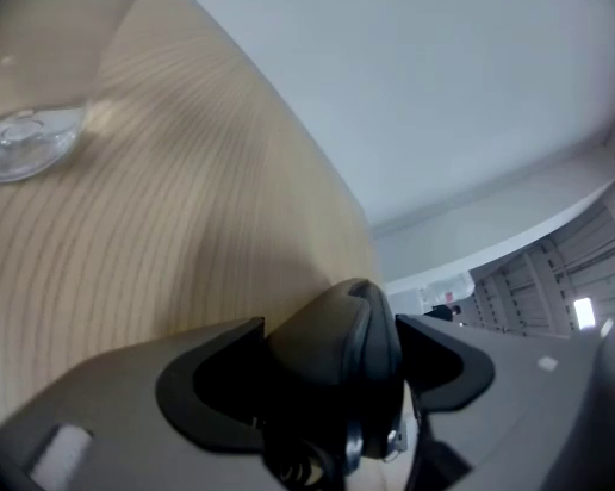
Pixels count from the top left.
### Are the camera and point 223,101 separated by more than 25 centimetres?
no

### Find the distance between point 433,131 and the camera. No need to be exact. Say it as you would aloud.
thirty-six centimetres

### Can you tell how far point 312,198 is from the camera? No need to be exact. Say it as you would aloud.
twenty-seven centimetres

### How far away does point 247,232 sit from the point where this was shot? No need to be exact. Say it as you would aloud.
thirteen centimetres

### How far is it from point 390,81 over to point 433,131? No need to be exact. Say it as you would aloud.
twenty centimetres

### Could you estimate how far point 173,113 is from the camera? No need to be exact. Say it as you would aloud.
nine centimetres

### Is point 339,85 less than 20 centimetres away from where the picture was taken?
no

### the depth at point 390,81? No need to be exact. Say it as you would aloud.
twenty-six centimetres

